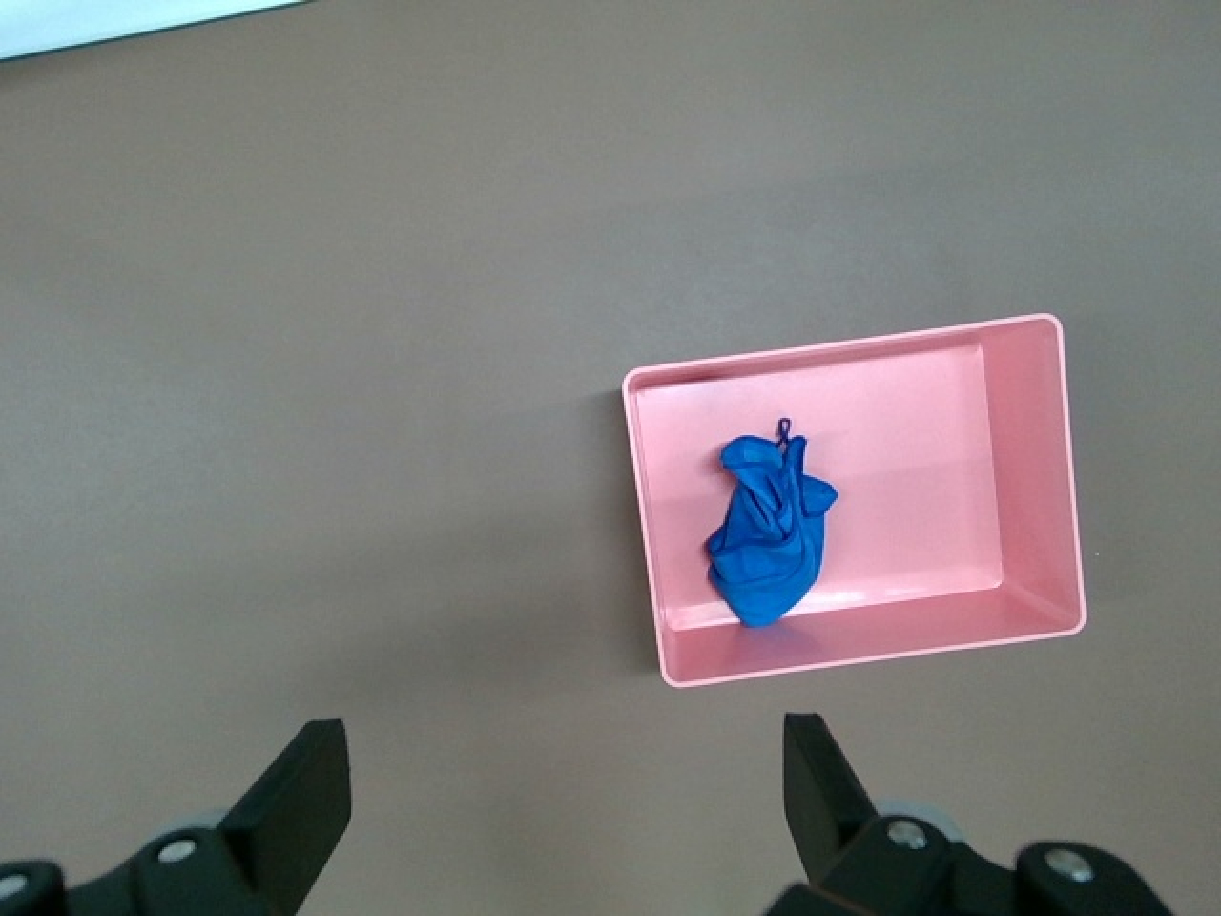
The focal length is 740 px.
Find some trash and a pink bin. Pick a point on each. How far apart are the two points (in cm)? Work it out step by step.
Trash: pixel (767, 529), depth ≈ 60.3 cm
Pink bin: pixel (1031, 479), depth ≈ 58.7 cm
Gap in the image plane ≈ 21.2 cm
Depth gap = 60.3 − 58.7 = 1.6 cm
Distance = √(gap in the image plane² + depth gap²) = √(21.2² + 1.6²) = 21.3 cm
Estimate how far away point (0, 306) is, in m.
0.633
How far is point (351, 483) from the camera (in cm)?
64.4
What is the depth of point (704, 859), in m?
0.675
